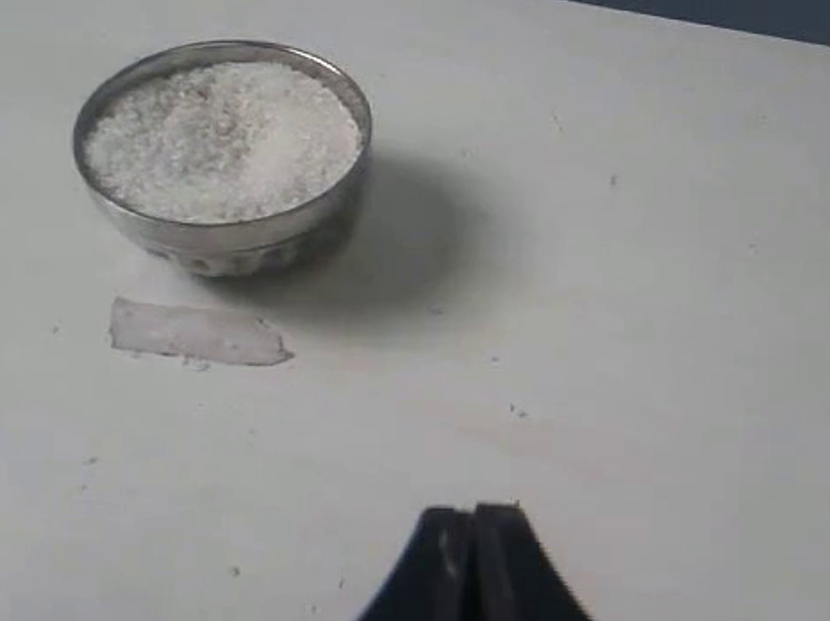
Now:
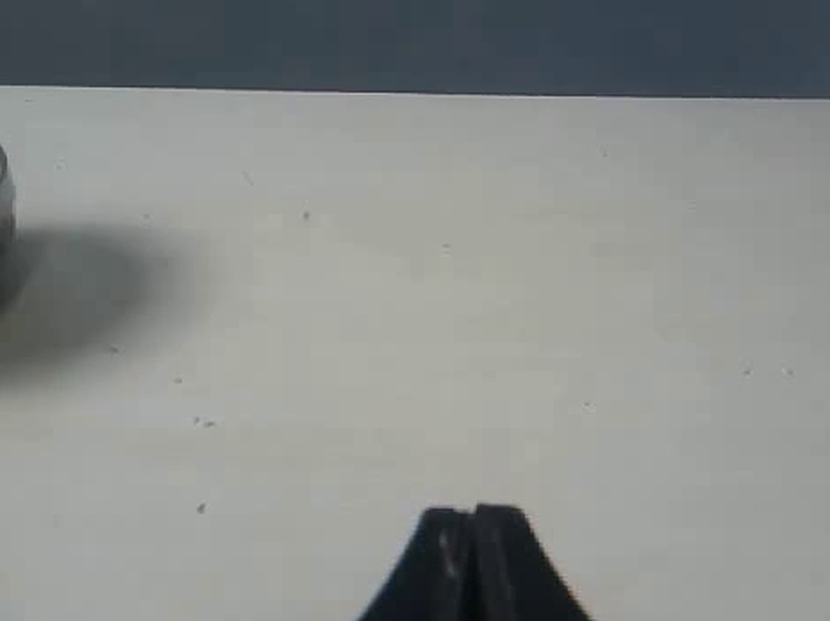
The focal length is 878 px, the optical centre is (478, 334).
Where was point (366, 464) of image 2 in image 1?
[661, 493]
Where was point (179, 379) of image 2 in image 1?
[495, 357]
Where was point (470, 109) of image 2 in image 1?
[791, 63]
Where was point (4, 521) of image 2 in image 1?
[355, 477]
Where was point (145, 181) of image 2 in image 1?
[463, 109]
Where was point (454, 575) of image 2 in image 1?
on the gripper
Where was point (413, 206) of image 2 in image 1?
[721, 188]
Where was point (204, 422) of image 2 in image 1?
[517, 410]
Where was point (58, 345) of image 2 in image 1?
[391, 296]
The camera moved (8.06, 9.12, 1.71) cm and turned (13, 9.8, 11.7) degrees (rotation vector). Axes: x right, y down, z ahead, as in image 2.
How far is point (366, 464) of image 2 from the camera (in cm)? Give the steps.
Match in image 1: (661, 493)
Lens distortion: small
Without the rotation = (661, 493) rotated by (-13, -9.8, -11.7) degrees = (566, 676)
Shift in y = 676 - 464 = 212 px
Pixels from centre = 676 - 334 = 342 px
Depth = (focal length · move down - pixels from centre · move ahead) / shift = (878 · 9.12 - 342 · 1.71) / 212 = (8007.36 - 584.82) / 212 = 7422.54 / 212 = 35.0 cm
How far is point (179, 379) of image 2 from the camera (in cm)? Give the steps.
Match in image 1: (495, 357)
Lens distortion: small
Without the rotation = (495, 357) rotated by (-13, -9.8, -11.7) degrees = (368, 573)
Shift in y = 573 - 379 = 194 px
Pixels from centre = 573 - 334 = 239 px
Depth = (focal length · move down - pixels from centre · move ahead) / shift = (878 · 9.12 - 239 · 1.71) / 194 = (8007.36 - 408.69) / 194 = 7598.67 / 194 = 39.2 cm
